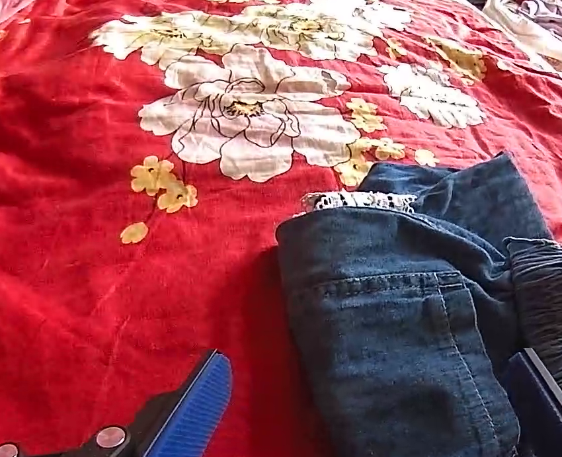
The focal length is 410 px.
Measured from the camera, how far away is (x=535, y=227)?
22.7 cm

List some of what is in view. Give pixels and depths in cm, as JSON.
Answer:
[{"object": "folded blue denim pants", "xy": [420, 358], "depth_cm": 15.6}, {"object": "red flowered bedspread", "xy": [36, 292], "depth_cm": 18.8}]

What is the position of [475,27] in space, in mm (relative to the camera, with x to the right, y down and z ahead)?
(316, -358, 587)

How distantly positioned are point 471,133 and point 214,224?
25.5cm

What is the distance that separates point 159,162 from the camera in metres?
0.25

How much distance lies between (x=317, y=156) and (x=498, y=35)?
0.52 m

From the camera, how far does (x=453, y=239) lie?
0.628 ft

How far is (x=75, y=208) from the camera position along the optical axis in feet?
0.74

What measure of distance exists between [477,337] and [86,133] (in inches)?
10.56

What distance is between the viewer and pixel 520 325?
0.16 m

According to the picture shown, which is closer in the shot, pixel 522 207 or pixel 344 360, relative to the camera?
pixel 344 360

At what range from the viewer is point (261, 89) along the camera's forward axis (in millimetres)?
322

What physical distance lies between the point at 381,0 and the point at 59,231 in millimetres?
573

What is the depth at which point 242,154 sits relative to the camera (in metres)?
0.27

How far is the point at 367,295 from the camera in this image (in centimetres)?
17.2

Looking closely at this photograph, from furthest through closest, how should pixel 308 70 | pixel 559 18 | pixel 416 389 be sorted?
pixel 559 18 > pixel 308 70 > pixel 416 389

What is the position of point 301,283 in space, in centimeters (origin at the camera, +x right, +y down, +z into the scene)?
(0.9, 2.5, 18.3)

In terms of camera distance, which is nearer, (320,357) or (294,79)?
(320,357)
